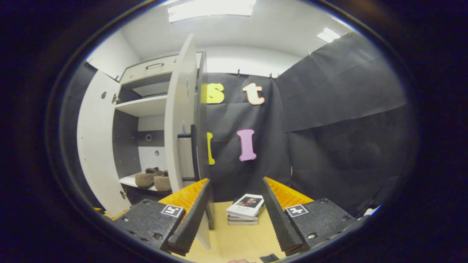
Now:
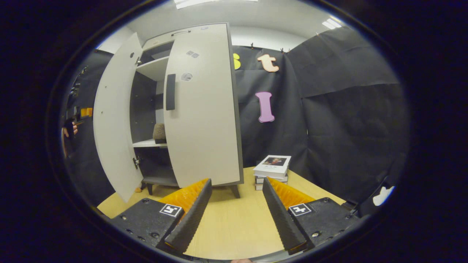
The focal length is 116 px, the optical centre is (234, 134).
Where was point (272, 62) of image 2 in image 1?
[258, 92]
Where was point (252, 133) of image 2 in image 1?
[232, 171]
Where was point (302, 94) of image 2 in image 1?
[287, 127]
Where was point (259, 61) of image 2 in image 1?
[244, 92]
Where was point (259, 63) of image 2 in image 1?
[244, 95]
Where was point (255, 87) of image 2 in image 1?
[237, 124]
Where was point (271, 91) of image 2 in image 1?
[254, 127]
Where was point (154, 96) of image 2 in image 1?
[136, 132]
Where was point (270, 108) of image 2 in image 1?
[251, 146]
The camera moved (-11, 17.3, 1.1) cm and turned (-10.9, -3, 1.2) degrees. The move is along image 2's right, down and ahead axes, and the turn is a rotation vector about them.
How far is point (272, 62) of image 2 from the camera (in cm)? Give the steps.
Match in image 1: (258, 92)
Lens distortion: too large to triangulate
Estimated depth ≈ 91.6 cm
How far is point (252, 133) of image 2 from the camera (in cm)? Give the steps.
Match in image 1: (232, 171)
Lens distortion: too large to triangulate
Estimated depth ≈ 94.5 cm
